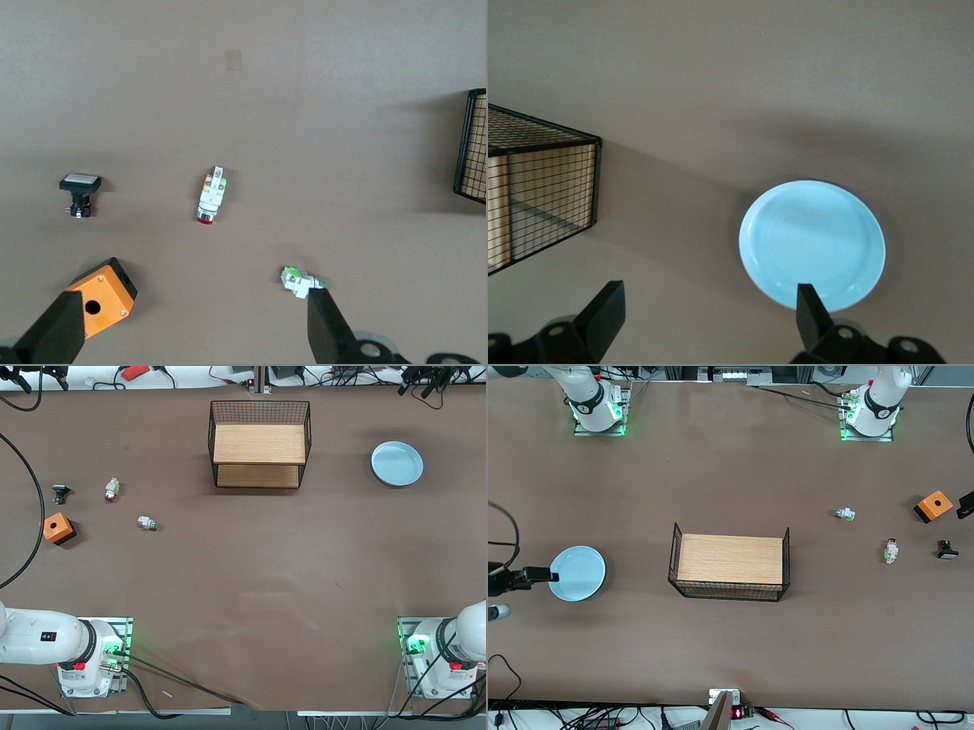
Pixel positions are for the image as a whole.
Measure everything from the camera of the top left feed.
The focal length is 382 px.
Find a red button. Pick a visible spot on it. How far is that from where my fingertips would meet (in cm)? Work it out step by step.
Where the fingertips would meet: pixel (198, 298), depth: about 16.4 cm
Red button: pixel (213, 196), depth: about 53.4 cm
Forward = object depth - fingertip depth = 53.4 - 16.4 = 37.0 cm
Right of the fingertips: about -0.2 cm
Down from the fingertips: about -0.3 cm
Total distance = sqrt(forward^2 + right^2 + down^2) = sqrt(37.0^2 + (-0.2)^2 + (-0.3)^2) = 37.0 cm
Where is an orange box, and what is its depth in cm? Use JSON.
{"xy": [104, 297], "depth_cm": 52.2}
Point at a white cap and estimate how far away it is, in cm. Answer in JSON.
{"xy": [81, 191], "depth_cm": 53.5}
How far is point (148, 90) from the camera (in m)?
0.547
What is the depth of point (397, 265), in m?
0.587
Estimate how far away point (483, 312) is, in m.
0.600
